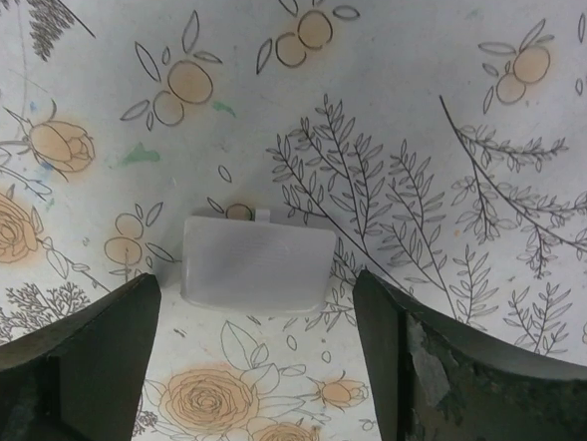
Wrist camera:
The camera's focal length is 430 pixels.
- Quick one: depth of the point at 360,128 in cm?
= 12.9
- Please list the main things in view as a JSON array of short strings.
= ["pale rectangular piece with a small tab", "two dark gripper fingers", "printed surface"]
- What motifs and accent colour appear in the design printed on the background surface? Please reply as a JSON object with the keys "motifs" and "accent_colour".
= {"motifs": ["flowers", "leafy sprigs", "round berries"], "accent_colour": "orange"}
- Which has the larger distance to the camera, the point at 429,233 or the point at 312,105?
= point at 429,233
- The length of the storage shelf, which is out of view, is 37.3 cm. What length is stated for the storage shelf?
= 37.3 cm
- distance from camera to the small flat white cover at 258,262 in cm?
= 14.2
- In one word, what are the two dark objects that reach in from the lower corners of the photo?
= Fingers
- Would you say the point at 361,313 is behind the point at 166,109, depth-wise, from the camera's view? (Y/N)
= Y
